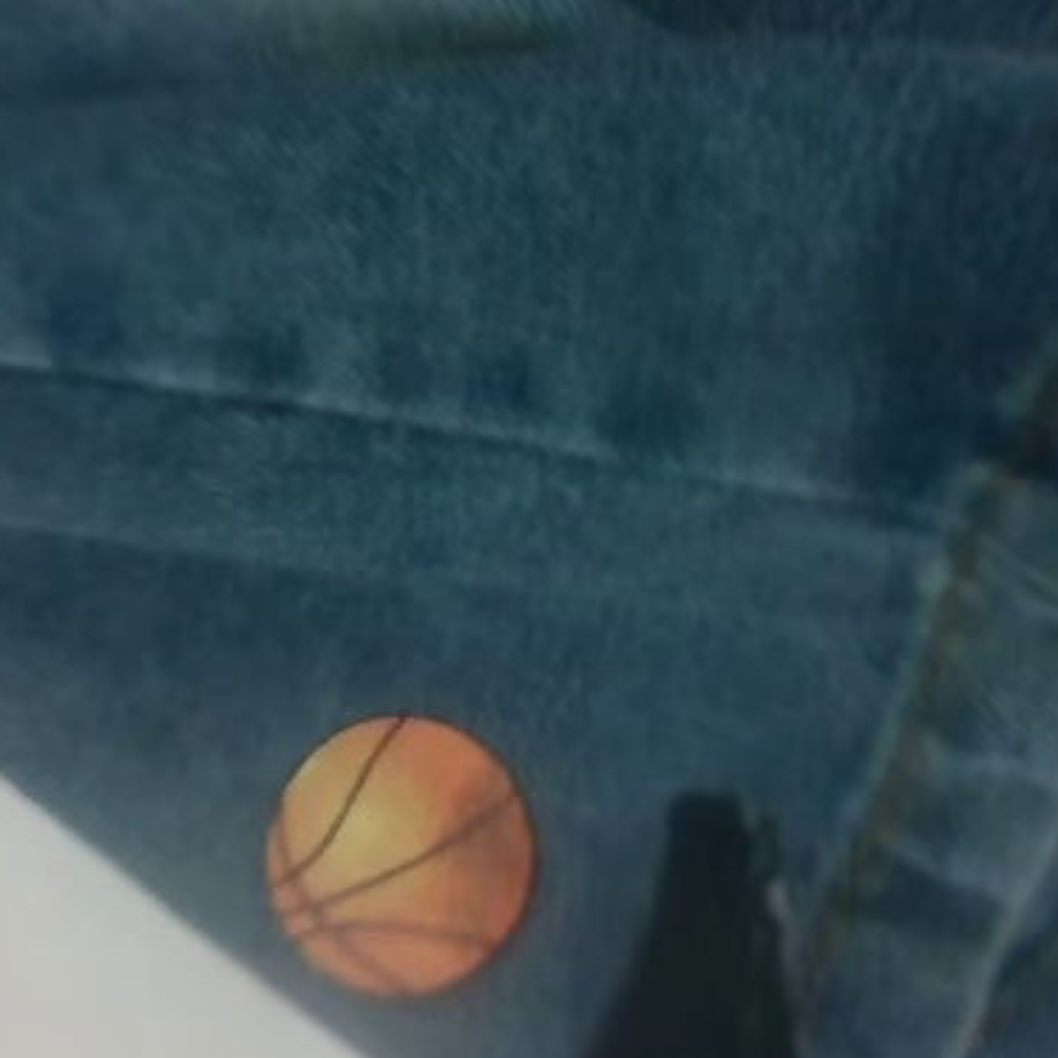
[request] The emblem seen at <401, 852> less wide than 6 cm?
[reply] Yes.
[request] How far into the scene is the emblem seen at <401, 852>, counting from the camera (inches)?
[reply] 8.5
